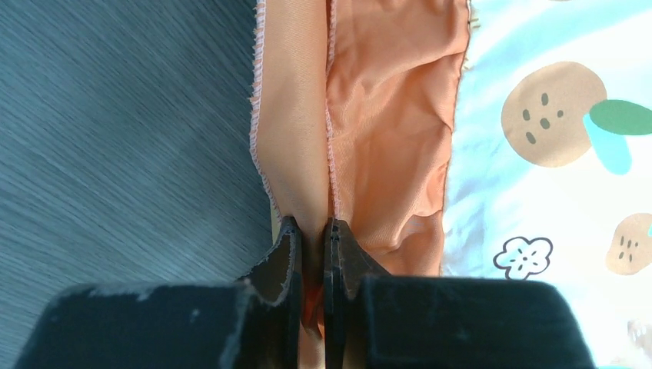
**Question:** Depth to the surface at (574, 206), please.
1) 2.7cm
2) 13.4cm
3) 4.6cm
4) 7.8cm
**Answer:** 2

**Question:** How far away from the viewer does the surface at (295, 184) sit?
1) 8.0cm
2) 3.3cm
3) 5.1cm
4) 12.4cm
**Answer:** 4

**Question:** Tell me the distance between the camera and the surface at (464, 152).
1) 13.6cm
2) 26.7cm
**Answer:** 1

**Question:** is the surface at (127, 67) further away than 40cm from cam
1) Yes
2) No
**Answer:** 2

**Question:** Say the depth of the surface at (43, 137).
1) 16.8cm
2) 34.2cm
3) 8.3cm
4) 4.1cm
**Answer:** 1

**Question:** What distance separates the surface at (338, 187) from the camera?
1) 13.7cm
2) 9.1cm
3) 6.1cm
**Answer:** 1

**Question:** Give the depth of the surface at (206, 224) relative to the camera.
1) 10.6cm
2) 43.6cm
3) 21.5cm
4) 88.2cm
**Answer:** 3

